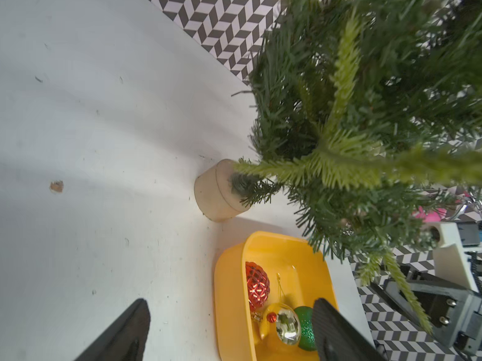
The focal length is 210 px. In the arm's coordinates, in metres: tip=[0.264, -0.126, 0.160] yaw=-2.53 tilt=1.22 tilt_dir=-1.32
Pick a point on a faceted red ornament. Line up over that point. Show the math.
Faceted red ornament: at (257, 281)
Going straight down, the gripper lands at: (102, 318)
Error right in the image: about 0.170 m
Error up in the image: about 0.044 m
Image right, in the arm's axes = (cos(yaw), sin(yaw)) = (cos(-2.53), sin(-2.53)) = (-0.819, -0.574)
Image up, in the arm's axes = (-sin(yaw), cos(yaw)) = (0.574, -0.819)
Move = error right * image right + error up * image up = 0.170 * (-0.819, -0.574) + 0.044 * (0.574, -0.819) = (-0.114, -0.134) m
New position = tip + move = (0.264, -0.126) + (-0.114, -0.134) = (0.150, -0.260) m
Length of the move = sqrt((-0.114)^2 + (-0.134)^2) = 0.176 m
Lined up already (within 0.02 m)? 0.176 >= 0.02, so no
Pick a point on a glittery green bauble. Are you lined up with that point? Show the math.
Glittery green bauble: at (303, 311)
Going straight down, the gripper lands at: (102, 318)
Error right in the image: about 0.302 m
Error up in the image: about 0.020 m
Image right, in the arm's axes = (cos(yaw), sin(yaw)) = (cos(-2.53), sin(-2.53)) = (-0.819, -0.574)
Image up, in the arm's axes = (-sin(yaw), cos(yaw)) = (0.574, -0.819)
Move = error right * image right + error up * image up = 0.302 * (-0.819, -0.574) + 0.020 * (0.574, -0.819) = (-0.236, -0.190) m
New position = tip + move = (0.264, -0.126) + (-0.236, -0.190) = (0.028, -0.316) m
Length of the move = sqrt((-0.236)^2 + (-0.190)^2) = 0.303 m
Lined up (within 0.02 m)? 0.303 >= 0.02, so no
